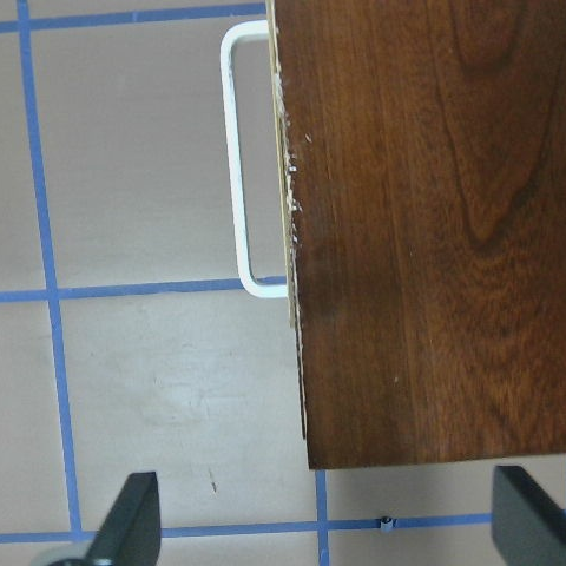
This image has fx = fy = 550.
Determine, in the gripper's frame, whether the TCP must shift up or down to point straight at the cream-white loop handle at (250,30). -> Up.
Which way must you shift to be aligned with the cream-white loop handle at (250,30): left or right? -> Left.
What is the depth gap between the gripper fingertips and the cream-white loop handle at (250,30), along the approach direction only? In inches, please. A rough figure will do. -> 8 in.
